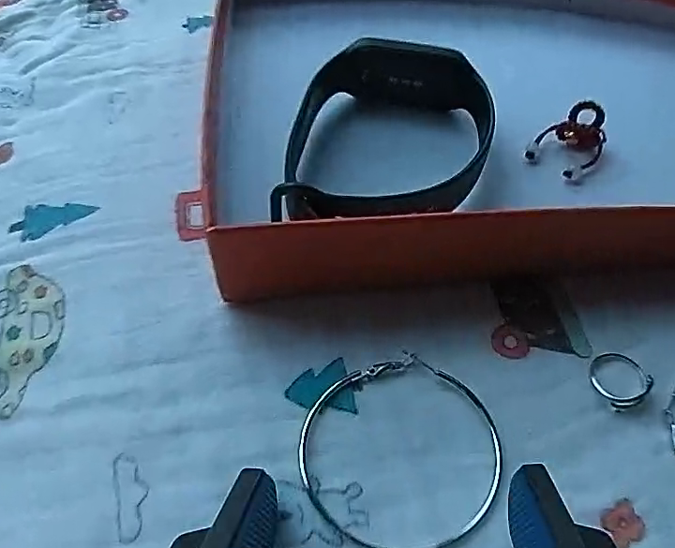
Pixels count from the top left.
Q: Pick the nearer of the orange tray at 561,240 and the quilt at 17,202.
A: The orange tray
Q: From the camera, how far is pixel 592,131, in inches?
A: Roughly 7.9 inches
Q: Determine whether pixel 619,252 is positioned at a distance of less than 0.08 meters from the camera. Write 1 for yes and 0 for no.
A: 0
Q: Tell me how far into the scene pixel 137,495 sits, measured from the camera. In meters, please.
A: Roughly 0.125 meters
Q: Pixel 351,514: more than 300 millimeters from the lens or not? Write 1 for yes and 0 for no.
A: 0
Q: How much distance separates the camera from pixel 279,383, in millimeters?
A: Roughly 144 millimeters
